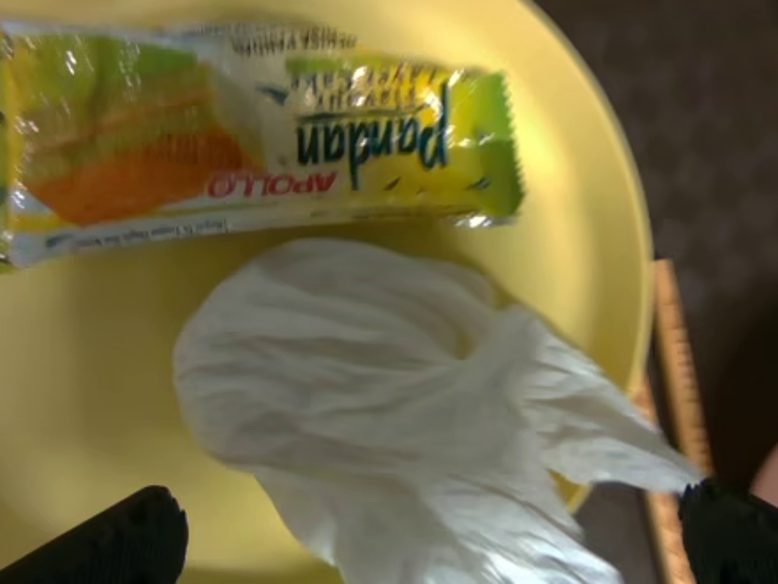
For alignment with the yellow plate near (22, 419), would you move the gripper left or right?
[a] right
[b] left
b
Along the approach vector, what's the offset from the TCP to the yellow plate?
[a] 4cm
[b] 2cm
a
